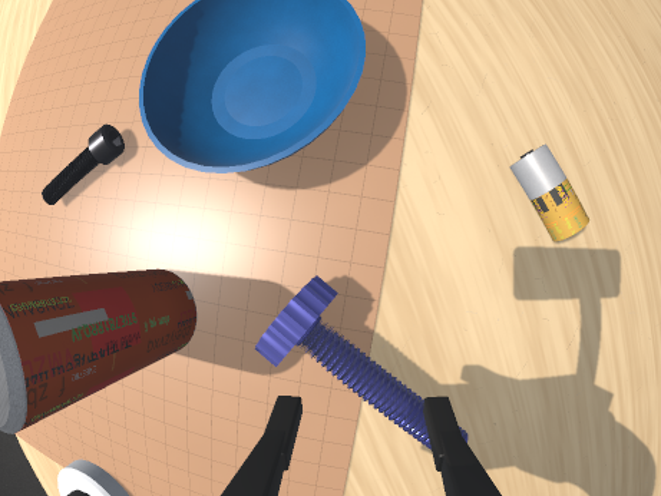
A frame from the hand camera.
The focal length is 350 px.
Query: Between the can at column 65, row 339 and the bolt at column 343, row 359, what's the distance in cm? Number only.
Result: 12.1
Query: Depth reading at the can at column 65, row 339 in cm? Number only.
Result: 9.4
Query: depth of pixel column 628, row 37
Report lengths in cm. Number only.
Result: 17.2
